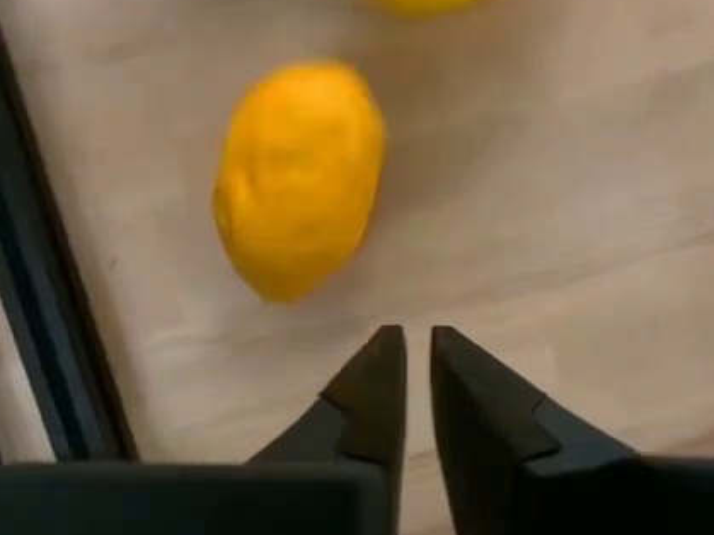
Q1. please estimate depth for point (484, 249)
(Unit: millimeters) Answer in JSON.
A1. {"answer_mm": 215}

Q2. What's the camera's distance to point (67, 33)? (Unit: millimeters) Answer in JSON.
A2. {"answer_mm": 207}

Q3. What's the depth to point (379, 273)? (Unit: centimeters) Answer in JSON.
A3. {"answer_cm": 21.7}

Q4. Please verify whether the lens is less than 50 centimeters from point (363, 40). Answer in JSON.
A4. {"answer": true}

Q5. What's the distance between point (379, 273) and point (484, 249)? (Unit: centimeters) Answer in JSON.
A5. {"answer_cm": 4.2}

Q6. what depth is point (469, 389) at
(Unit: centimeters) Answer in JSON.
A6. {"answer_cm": 7.7}

